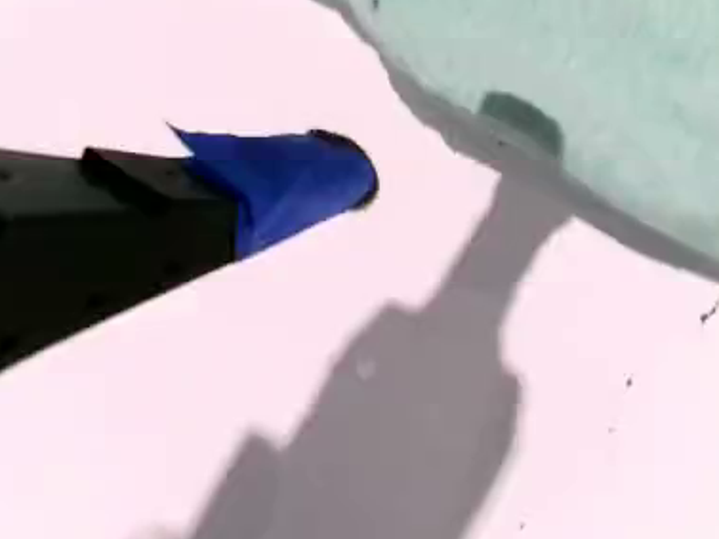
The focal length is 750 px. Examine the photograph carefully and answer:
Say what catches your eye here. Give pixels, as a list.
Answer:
- t-shirt [714, 12]

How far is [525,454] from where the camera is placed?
0.124 metres

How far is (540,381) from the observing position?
12.3cm

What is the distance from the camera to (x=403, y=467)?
5.31 inches

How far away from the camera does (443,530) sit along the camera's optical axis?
131 millimetres

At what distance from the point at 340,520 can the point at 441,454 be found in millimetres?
25

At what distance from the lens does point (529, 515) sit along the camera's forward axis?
123mm

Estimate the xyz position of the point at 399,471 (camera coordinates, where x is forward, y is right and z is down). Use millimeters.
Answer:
(135, 7, 36)

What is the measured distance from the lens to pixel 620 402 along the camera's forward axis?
0.116 m

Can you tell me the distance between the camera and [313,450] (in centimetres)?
14.5

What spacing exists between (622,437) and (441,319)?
1.40 inches

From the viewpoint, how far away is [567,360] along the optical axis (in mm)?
121

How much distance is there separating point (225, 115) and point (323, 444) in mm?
67

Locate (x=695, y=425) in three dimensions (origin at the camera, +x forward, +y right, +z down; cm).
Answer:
(11.1, 5.1, 2.4)
